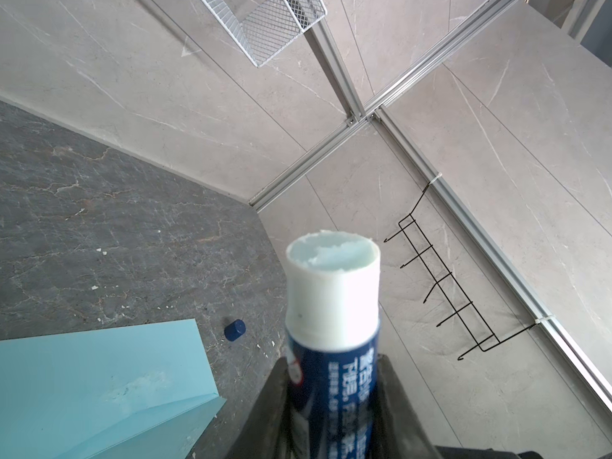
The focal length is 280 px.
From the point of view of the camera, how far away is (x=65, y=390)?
0.289 meters

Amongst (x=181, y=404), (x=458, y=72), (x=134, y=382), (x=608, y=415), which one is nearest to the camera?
(x=134, y=382)

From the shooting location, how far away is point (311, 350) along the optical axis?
2.52 inches

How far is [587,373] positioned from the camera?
513 millimetres

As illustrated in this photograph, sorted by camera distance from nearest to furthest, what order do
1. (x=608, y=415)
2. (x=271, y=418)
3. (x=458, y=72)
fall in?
(x=271, y=418), (x=608, y=415), (x=458, y=72)

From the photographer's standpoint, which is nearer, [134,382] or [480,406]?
[134,382]

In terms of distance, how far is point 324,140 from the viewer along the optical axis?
0.852 metres

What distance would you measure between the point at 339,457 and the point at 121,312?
0.387 meters

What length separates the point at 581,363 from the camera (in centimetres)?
52.0

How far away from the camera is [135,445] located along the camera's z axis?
30.7 cm

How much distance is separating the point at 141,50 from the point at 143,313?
1.219 feet

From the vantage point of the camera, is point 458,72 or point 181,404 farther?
point 458,72

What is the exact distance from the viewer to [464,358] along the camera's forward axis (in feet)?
2.072

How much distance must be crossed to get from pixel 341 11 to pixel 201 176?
0.474 m

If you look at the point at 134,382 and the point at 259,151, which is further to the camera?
the point at 259,151

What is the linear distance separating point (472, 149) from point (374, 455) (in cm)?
78.4

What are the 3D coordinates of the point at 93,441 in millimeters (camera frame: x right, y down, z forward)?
(-189, 178, 285)

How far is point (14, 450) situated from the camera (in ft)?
0.809

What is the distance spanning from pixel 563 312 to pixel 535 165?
316 millimetres

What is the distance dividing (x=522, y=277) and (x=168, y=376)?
68.5 centimetres

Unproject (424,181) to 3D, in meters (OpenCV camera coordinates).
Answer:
(0.321, -0.123, 0.725)

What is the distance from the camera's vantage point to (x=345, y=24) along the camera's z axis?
569mm

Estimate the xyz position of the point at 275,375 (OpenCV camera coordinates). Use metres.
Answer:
(-0.008, 0.036, 0.078)
